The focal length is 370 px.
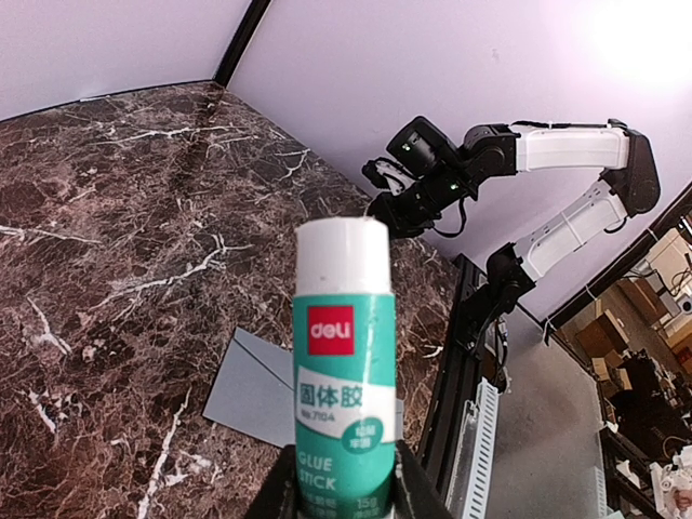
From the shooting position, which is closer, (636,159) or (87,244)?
(87,244)

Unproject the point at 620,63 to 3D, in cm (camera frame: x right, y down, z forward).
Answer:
(55.5, -38.7, 50.6)

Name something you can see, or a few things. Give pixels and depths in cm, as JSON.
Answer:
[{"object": "Deli glue stick", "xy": [341, 356], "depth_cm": 7.3}]

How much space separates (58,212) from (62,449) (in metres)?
0.258

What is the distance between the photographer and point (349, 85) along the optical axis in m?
0.751

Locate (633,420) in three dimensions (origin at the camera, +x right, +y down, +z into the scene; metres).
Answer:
(2.645, 1.418, 2.361)

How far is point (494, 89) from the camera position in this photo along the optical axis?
64.0cm

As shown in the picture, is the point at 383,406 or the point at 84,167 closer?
the point at 383,406

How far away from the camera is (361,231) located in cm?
7.9

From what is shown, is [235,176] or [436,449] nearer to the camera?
[436,449]

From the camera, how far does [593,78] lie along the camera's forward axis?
0.545 m

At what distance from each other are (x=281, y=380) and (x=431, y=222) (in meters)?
0.360

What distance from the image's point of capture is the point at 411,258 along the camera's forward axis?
0.678 m

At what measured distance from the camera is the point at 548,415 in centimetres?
57.4

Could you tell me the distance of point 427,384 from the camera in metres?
0.474

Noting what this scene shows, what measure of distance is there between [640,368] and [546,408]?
3.234 metres

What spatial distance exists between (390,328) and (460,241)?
0.784 m

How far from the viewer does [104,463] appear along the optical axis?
8.54 inches
